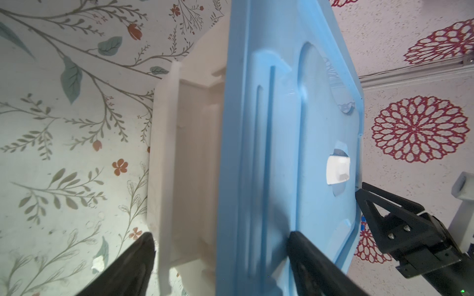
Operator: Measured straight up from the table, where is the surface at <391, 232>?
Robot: 219 mm
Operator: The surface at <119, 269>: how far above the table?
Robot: 142 mm
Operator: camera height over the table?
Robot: 218 mm
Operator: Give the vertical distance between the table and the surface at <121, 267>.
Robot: 141 mm
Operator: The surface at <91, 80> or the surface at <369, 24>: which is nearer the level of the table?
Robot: the surface at <91, 80>
